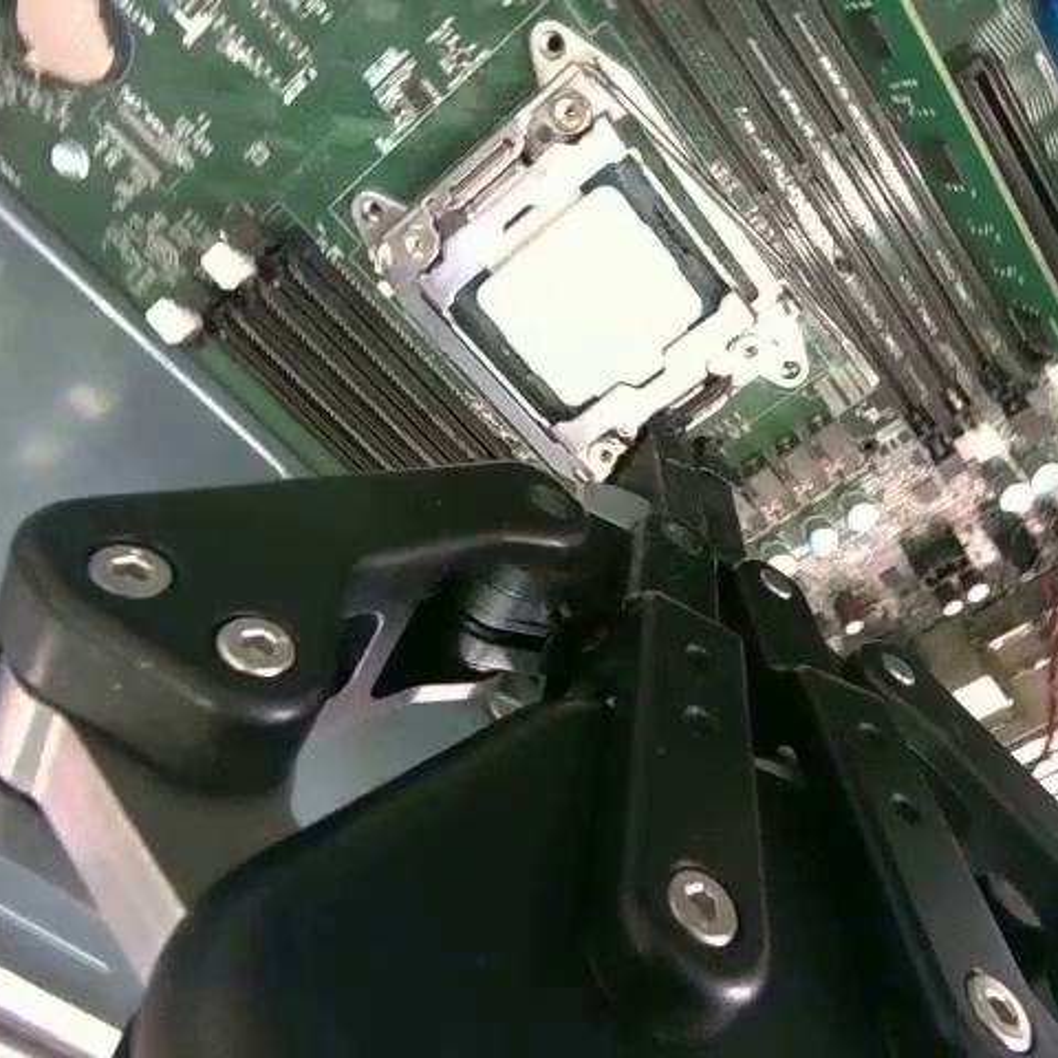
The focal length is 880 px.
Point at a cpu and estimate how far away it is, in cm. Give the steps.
Location: (591, 294)
Opposite edges: (525, 361), (662, 247)
Span in the image = √((662 − 525)² + (361 − 247)²) = 178 px
True span ≈ 4.3 cm
Depth = focal length × true span / span in the image = 880 × 4.3 / 178 = 21.3 cm
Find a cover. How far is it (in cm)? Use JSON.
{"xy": [743, 331], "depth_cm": 21.5}
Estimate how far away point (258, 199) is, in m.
0.204
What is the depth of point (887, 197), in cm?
20.0
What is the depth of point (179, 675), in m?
0.064
